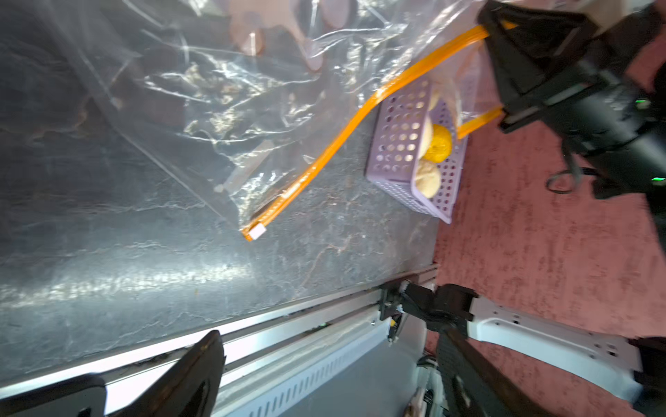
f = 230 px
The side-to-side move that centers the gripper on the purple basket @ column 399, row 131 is 4.0 in to the right.
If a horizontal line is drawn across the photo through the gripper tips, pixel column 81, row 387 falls below it.
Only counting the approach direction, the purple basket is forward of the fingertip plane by 11.5 in.
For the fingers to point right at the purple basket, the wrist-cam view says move up.
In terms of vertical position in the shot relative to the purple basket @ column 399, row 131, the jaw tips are further down.
